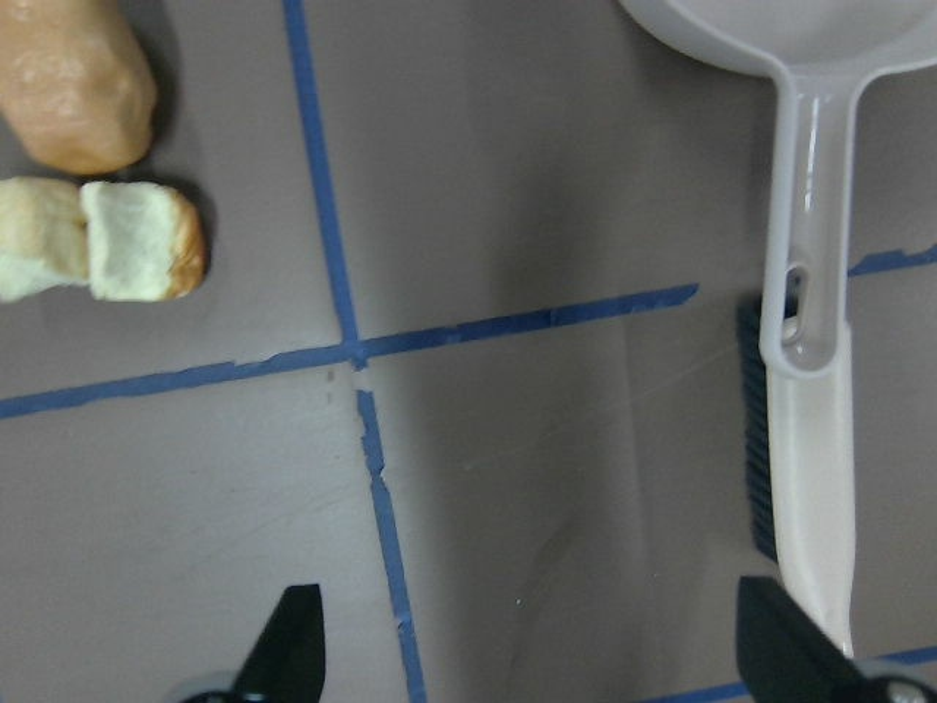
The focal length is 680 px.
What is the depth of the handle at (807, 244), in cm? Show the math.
True span ≈ 12.9 cm
Endpoints: (799, 377), (819, 76)
Span in pixels = √((819 - 799)² + (377 - 76)²) = 302 px
Distance = focal length × true span / span in pixels = 680 × 12.9 / 302 = 29.0 cm
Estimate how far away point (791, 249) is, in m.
0.282
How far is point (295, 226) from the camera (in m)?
0.348
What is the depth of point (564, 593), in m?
0.391
